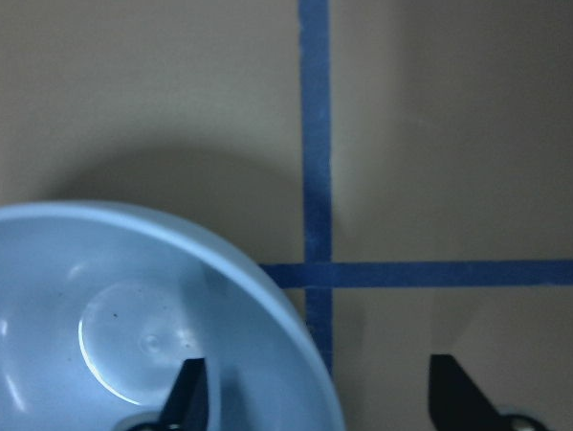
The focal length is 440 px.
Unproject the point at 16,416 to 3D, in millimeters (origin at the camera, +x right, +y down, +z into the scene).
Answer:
(-96, 72, 157)

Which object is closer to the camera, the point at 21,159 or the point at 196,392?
the point at 196,392

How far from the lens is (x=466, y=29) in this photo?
143 millimetres

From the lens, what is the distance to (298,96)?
149mm

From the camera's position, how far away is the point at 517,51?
14.4cm

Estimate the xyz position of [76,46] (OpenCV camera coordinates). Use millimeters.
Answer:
(-70, -56, 147)

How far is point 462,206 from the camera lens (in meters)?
0.16

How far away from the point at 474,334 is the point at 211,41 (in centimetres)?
14.1

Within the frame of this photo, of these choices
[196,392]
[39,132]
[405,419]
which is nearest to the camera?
[196,392]

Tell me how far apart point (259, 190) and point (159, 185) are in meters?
0.04

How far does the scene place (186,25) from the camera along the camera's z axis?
0.14 m

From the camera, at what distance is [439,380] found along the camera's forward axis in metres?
0.14

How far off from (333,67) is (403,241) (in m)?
0.07

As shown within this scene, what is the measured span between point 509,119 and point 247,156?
89 millimetres

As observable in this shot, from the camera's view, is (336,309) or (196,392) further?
(336,309)

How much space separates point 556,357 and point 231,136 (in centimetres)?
14.7

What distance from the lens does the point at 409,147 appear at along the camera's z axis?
152 mm

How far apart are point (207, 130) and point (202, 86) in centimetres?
1.5

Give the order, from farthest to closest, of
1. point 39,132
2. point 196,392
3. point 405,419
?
1. point 405,419
2. point 39,132
3. point 196,392

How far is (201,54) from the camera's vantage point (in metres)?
0.15

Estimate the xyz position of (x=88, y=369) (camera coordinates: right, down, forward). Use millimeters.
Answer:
(-76, 59, 169)

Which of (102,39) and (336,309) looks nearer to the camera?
(102,39)

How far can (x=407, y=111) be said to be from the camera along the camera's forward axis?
0.490ft
